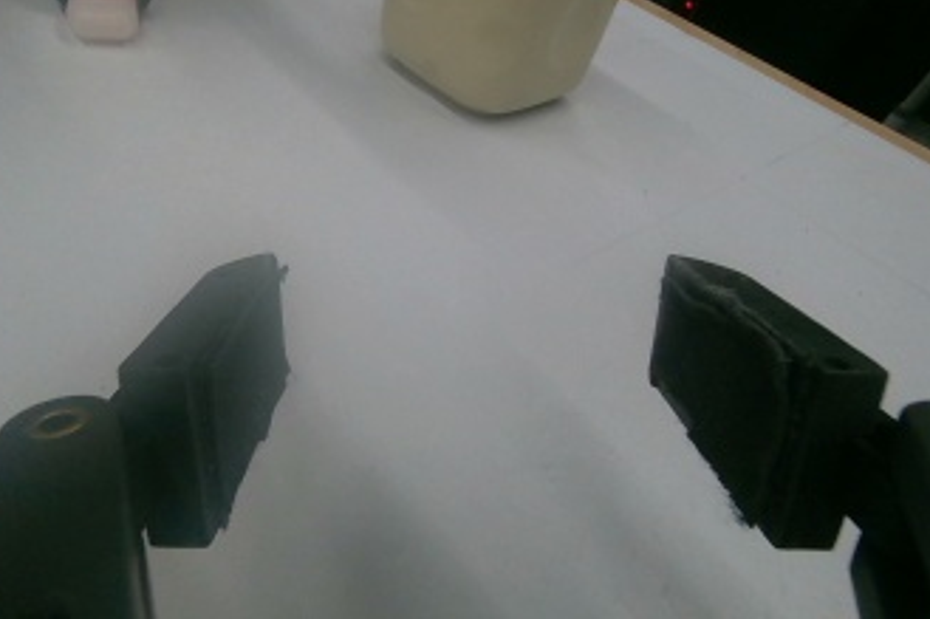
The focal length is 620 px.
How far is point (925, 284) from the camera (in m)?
0.252
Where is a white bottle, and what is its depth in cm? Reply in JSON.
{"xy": [498, 4], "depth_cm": 22.7}
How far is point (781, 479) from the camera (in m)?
0.073
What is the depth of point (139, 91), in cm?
22.5
